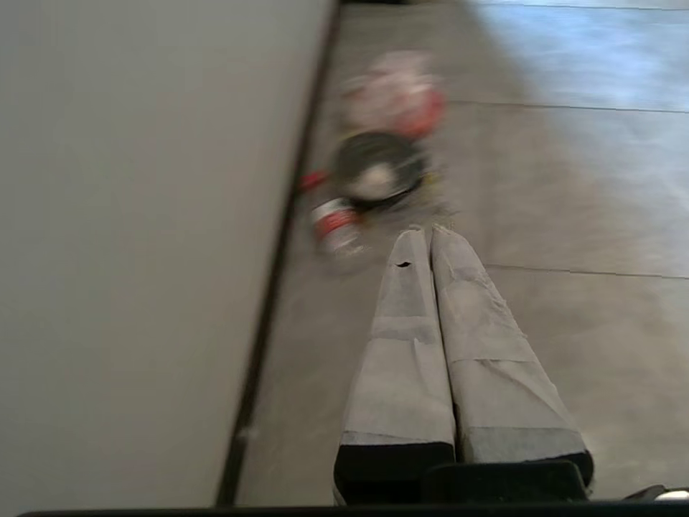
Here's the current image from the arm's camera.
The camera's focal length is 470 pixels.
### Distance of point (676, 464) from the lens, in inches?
Point (676, 464) sits about 24.2in away.

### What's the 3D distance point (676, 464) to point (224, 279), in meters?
roughly 0.681m

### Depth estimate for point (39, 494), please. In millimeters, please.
Around 342mm.

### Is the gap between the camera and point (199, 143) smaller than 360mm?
nope

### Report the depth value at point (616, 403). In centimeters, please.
Approximately 66.5cm.

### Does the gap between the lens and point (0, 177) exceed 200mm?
yep

